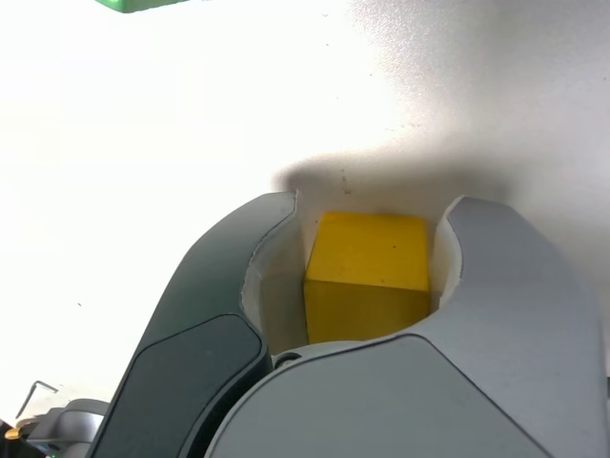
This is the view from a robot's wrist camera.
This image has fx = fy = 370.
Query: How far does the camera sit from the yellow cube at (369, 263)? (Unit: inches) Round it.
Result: 5 in.
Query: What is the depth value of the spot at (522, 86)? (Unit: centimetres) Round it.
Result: 11 cm.
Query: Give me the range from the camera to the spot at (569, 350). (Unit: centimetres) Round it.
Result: 6 cm.
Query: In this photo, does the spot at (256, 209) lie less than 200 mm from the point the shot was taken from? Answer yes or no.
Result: Yes.
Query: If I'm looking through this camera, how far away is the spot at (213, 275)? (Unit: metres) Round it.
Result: 0.09 m.
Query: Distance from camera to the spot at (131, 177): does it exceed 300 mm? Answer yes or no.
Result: No.
